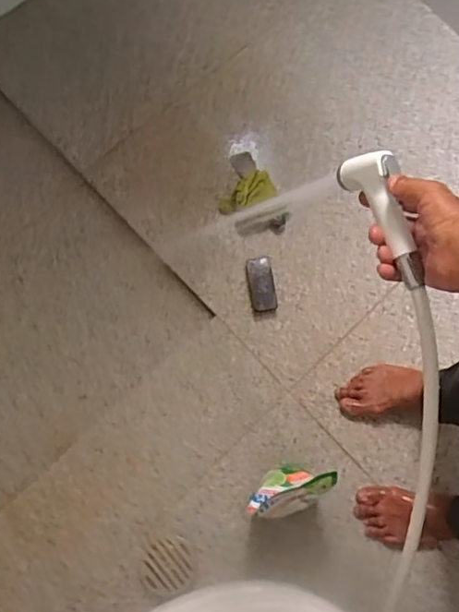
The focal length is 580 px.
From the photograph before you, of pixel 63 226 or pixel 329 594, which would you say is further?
pixel 63 226

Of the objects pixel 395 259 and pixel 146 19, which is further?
pixel 146 19

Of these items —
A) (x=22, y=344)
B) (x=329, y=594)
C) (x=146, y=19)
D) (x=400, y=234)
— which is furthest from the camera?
(x=146, y=19)

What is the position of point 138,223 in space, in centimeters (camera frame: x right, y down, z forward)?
(-18.1, -16.6, 115.6)

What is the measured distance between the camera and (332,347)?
1.10m

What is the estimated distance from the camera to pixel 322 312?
1117 millimetres

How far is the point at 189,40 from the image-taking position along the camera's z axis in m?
1.27

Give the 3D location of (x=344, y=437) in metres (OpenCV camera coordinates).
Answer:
(0.213, 0.242, 1.064)

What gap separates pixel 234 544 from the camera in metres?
1.01

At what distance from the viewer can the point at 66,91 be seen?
1239mm

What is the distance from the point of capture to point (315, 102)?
1210mm

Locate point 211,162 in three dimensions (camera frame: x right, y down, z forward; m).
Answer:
(-0.036, -0.301, 1.192)

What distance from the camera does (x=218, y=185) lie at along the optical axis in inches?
46.28

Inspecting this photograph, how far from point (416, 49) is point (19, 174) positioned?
0.91m

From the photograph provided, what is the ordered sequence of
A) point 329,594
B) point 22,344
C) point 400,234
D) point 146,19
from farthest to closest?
point 146,19 > point 22,344 > point 329,594 > point 400,234

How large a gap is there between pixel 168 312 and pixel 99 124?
0.42 meters

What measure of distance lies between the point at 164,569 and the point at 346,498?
1.100 ft

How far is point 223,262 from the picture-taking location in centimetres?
113.4

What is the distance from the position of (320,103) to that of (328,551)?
0.89 m

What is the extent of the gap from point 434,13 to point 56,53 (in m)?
0.85

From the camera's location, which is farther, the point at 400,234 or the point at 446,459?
the point at 446,459

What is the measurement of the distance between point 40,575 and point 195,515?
27.6cm

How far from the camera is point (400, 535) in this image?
100.7 cm
